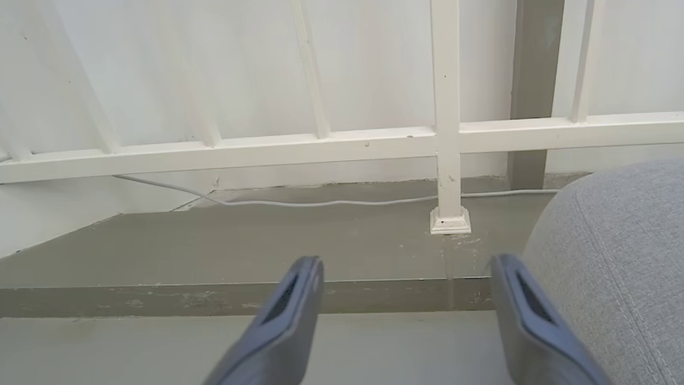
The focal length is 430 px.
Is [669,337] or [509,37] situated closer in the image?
[669,337]

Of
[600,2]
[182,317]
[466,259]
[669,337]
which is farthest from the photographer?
[182,317]

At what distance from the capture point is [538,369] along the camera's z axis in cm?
7.1

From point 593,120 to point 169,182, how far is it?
85.0cm

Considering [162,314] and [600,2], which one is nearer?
[600,2]

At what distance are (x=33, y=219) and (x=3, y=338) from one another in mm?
238

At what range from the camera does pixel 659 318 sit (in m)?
0.220

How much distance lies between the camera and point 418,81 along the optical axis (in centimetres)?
86.7

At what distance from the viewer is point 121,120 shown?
0.949 meters

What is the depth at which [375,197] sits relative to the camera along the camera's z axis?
88.6 centimetres

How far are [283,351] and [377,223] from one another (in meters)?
0.715

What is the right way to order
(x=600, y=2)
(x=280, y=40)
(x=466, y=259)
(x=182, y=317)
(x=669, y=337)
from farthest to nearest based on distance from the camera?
(x=280, y=40) → (x=182, y=317) → (x=466, y=259) → (x=600, y=2) → (x=669, y=337)

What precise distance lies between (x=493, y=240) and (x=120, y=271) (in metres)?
0.664

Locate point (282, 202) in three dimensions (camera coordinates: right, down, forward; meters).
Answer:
(-0.124, 0.025, 0.934)

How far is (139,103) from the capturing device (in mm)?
962

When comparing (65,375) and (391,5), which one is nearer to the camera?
(65,375)

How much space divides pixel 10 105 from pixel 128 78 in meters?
0.210

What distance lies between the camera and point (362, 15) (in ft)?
2.713

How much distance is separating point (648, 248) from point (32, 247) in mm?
1076

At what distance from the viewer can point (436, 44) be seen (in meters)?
0.596

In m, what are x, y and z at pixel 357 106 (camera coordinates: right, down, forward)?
(0.035, -0.180, 0.915)

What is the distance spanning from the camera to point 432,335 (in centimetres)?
62.3

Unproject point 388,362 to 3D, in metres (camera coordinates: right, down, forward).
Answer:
(0.069, 0.250, 0.596)
